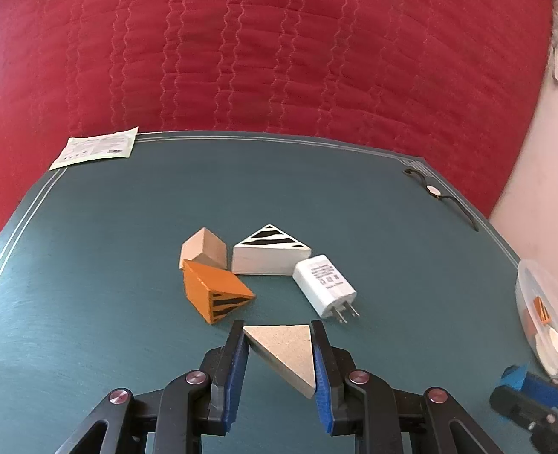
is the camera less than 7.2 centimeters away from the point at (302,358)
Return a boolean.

False

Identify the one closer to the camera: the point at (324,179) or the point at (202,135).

The point at (324,179).

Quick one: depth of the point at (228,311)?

17.3 centimeters.

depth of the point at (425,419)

5.3 centimeters.

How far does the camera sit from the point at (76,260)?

18.3 centimeters.

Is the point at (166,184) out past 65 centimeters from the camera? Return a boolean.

False

